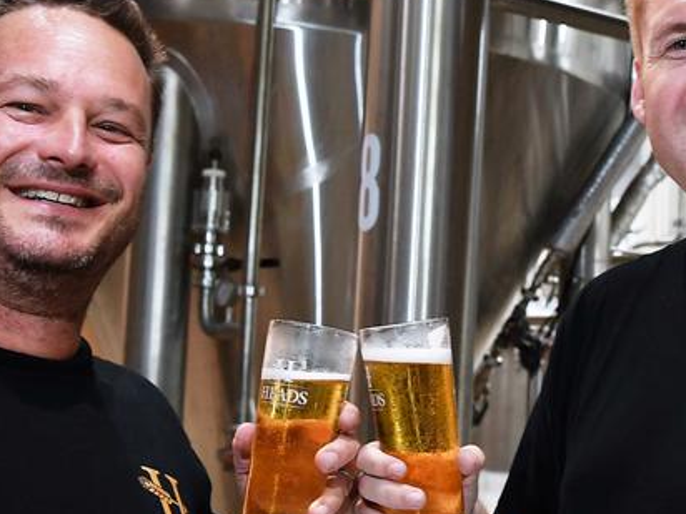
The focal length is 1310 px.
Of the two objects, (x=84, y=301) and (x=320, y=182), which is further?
(x=320, y=182)

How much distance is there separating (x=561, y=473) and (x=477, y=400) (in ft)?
6.08

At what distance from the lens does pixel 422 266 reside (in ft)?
6.41

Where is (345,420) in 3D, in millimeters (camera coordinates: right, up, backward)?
(2, -152, -1221)

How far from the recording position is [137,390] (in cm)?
145

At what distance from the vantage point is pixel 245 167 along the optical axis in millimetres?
2800

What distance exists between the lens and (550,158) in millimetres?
3114

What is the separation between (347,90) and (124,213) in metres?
1.45

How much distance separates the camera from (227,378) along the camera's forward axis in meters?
2.89

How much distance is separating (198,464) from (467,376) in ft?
2.22

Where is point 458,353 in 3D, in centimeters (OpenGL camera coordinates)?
(18, -15, -201)

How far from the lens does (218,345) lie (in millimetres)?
2860

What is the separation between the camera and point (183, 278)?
9.24 feet

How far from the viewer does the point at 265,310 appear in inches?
116

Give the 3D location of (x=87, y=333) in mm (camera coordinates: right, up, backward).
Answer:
(-567, -170, -2920)

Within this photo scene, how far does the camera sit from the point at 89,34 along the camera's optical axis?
54.5 inches

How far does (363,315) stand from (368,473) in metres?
0.82

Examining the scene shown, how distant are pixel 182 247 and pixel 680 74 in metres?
1.65

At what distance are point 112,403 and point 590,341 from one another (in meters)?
0.52

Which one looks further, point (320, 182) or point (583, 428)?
point (320, 182)
